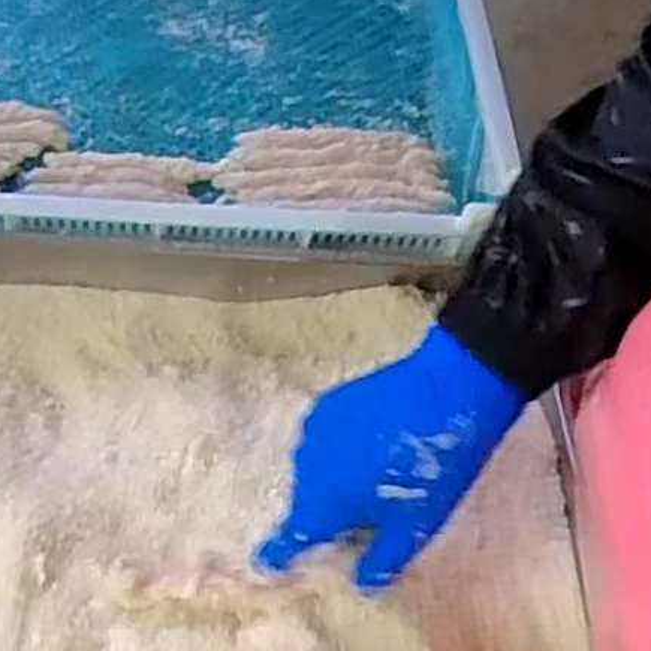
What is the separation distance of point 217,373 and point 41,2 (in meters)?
0.366

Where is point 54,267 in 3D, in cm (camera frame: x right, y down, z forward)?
(-18.6, -4.0, 59.8)

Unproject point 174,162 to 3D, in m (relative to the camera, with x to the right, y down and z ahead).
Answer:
(-0.107, -0.116, 0.624)

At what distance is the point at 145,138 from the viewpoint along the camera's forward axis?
652 millimetres

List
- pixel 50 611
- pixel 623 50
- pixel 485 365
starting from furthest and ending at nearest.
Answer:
pixel 623 50, pixel 50 611, pixel 485 365

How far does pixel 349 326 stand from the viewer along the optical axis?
0.619 metres

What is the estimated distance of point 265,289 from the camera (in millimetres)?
625

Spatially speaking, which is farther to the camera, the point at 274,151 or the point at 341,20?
the point at 341,20

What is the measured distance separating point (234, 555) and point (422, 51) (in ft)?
1.487

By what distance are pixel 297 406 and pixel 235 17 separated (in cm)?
35.9

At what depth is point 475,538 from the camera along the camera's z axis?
53.8 cm

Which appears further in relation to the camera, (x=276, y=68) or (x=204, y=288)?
(x=276, y=68)

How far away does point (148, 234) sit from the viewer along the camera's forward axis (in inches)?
22.98

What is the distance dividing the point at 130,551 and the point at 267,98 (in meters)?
0.361

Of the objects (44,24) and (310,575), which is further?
(44,24)

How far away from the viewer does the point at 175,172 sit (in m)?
0.623

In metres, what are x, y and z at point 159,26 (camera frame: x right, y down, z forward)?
(-0.137, -0.248, 0.721)

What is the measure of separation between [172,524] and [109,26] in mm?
412

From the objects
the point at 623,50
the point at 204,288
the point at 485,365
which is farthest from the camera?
the point at 623,50

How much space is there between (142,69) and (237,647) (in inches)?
17.22

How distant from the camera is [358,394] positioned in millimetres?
467

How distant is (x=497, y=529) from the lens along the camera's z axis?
541mm

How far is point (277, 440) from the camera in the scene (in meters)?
0.567
